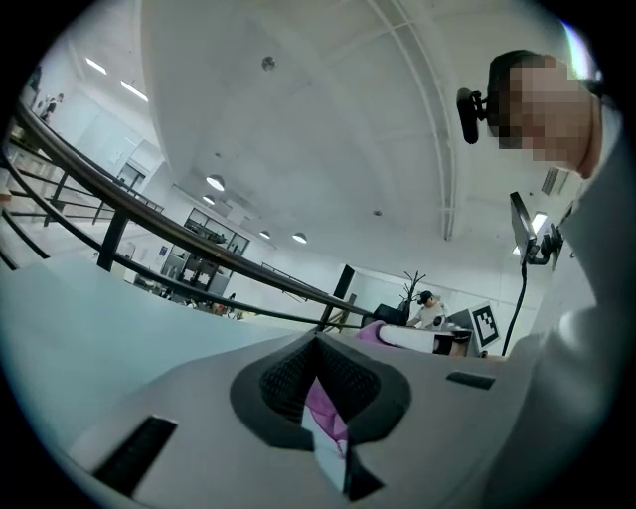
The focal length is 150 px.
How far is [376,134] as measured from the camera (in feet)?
6.434

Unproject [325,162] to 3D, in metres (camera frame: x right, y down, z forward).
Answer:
(0.156, -1.958, 2.892)

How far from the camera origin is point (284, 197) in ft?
14.790

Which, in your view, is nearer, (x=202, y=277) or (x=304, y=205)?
(x=304, y=205)

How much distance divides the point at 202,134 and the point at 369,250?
214.84 inches

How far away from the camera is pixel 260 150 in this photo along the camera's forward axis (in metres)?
3.004

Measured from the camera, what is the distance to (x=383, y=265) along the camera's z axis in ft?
13.053

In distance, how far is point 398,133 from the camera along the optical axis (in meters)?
1.779

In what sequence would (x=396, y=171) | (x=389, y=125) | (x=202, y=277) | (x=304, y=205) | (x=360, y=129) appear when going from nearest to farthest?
(x=389, y=125) → (x=360, y=129) → (x=396, y=171) → (x=304, y=205) → (x=202, y=277)

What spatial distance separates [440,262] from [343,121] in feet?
12.391

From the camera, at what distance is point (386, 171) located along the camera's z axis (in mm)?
2538

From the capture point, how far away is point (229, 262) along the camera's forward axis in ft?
2.070

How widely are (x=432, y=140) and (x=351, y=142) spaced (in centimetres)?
134.8

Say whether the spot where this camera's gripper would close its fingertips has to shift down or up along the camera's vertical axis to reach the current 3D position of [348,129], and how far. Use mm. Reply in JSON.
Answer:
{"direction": "up", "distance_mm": 2153}

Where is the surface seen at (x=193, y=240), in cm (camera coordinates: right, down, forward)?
(-51.1, -5.9, 50.9)

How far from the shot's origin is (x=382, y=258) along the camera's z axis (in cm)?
402.4

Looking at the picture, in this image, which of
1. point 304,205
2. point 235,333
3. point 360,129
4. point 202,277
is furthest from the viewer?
point 202,277

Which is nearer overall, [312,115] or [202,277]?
[312,115]

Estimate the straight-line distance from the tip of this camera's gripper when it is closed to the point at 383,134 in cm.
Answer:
286.7

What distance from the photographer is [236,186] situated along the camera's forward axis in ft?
14.950

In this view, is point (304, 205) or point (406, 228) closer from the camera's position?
point (406, 228)

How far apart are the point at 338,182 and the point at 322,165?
54.7cm

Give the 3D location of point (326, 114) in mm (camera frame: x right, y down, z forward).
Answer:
(137, -2292, 1925)

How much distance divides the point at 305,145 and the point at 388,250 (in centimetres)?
333.1

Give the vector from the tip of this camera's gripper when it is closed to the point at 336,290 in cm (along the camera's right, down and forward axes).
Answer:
(65.8, 127.3, 524.3)

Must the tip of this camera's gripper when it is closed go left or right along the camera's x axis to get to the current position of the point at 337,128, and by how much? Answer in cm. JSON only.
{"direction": "right", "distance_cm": 32.2}

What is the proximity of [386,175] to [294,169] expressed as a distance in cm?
212.1
